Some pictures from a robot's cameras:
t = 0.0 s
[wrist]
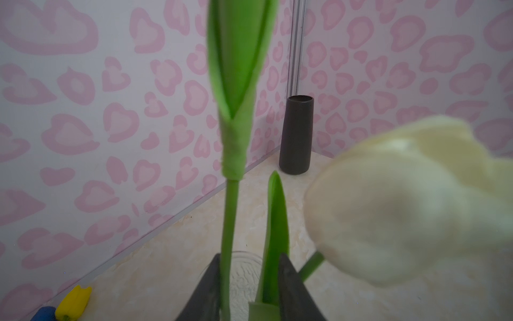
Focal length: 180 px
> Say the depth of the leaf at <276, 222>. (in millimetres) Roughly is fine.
97 millimetres
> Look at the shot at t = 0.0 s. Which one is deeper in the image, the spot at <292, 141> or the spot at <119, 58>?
the spot at <292, 141>
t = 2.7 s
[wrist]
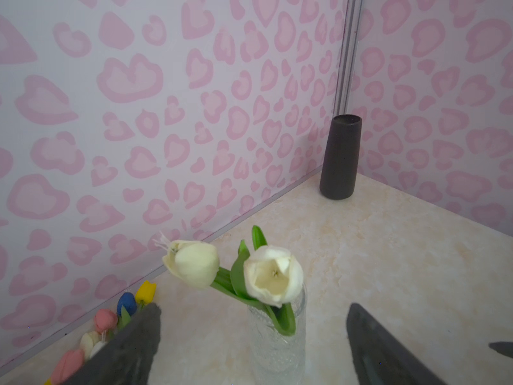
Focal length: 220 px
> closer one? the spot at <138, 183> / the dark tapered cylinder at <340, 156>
the spot at <138, 183>
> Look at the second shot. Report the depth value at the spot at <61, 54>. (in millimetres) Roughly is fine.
291 millimetres
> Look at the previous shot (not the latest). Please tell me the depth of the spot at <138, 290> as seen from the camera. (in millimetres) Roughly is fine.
315 millimetres
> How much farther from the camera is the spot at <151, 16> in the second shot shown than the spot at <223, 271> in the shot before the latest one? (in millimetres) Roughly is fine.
257 millimetres
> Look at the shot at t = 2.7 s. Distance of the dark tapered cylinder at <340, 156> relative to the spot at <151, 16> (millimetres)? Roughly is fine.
484 millimetres
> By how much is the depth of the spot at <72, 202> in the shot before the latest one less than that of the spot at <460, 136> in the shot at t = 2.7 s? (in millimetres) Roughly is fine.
250 millimetres
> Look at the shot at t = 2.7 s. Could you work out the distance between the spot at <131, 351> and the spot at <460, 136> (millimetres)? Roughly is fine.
762 millimetres
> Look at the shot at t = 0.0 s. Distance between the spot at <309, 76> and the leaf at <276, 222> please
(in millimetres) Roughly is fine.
666 millimetres
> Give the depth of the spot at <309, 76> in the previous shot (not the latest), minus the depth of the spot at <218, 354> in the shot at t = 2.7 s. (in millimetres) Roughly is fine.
284 millimetres
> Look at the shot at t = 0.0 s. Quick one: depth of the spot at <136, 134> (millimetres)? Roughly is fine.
350 millimetres
